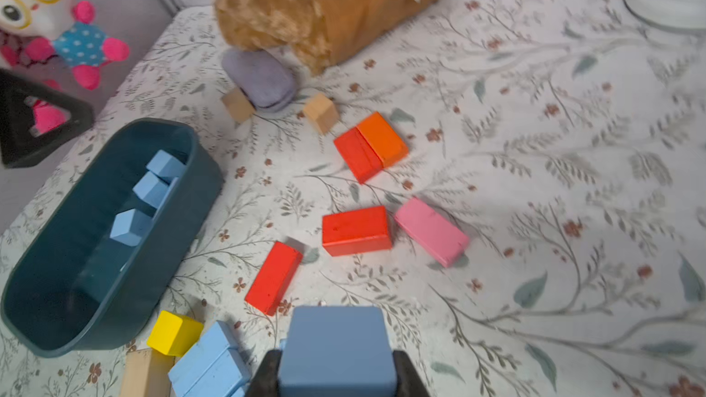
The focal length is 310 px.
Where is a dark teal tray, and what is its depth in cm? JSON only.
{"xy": [85, 287], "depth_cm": 37.9}
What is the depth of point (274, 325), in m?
0.284
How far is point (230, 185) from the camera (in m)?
0.384
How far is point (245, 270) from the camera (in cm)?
32.0
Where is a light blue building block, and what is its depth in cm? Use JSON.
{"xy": [131, 225], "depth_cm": 36.0}
